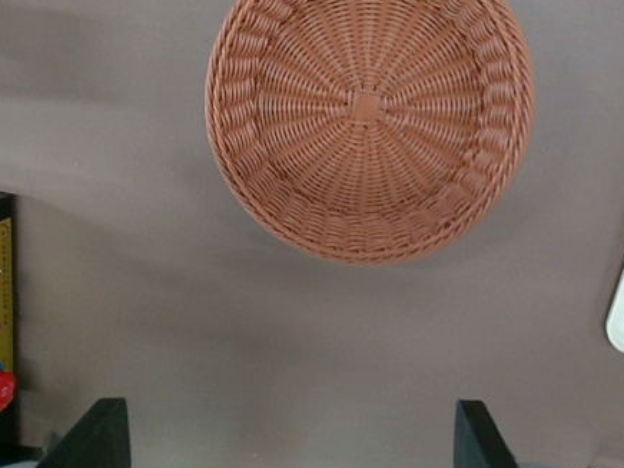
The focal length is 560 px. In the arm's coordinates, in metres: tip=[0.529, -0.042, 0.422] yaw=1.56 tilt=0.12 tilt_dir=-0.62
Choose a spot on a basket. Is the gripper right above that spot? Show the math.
Basket: at (369, 90)
Where the gripper would land: (351, 174)
Gap right in the image ≈ 0.017 m
Gap up in the image ≈ 0.082 m
Image right, in the arm's axes = (cos(yaw), sin(yaw)) = (cos(1.56), sin(1.56)) = (0.011, 1.000)
Image up, in the arm's axes = (-sin(yaw), cos(yaw)) = (-1.000, 0.011)
Move = gap right × image right + gap up × image up = 0.017 × (0.011, 1.000) + 0.082 × (-1.000, 0.011) = (-0.082, 0.018) m
Goal = tip + move = (0.529, -0.042) + (-0.082, 0.018) = (0.447, -0.024) m
Length of the move = √((-0.082)² + 0.018²) = 0.084 m
Lined up (within 0.02 m)? 0.084 ≥ 0.02, so no
